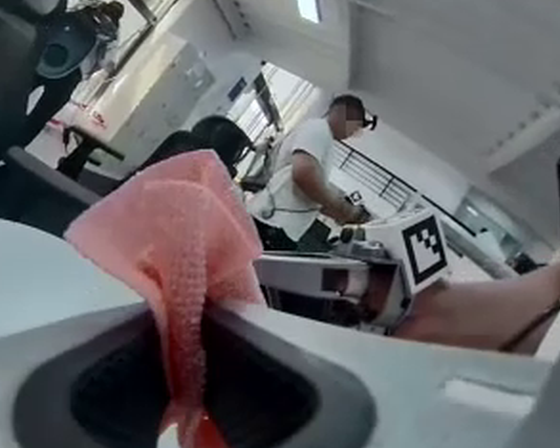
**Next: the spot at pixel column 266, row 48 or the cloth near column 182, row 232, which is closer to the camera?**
For the spot at pixel column 266, row 48 versus the cloth near column 182, row 232, closer to the camera is the cloth near column 182, row 232.

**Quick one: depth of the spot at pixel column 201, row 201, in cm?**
In this image, the depth of the spot at pixel column 201, row 201 is roughly 9.4 cm.

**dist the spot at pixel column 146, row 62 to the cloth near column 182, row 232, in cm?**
The distance separating the spot at pixel column 146, row 62 and the cloth near column 182, row 232 is roughly 355.9 cm.

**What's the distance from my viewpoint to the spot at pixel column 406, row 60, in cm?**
The spot at pixel column 406, row 60 sits 256.7 cm from the camera.

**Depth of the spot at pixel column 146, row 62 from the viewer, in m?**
From the lens, the spot at pixel column 146, row 62 is about 2.744 m away.

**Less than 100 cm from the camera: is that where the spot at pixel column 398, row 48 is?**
nope

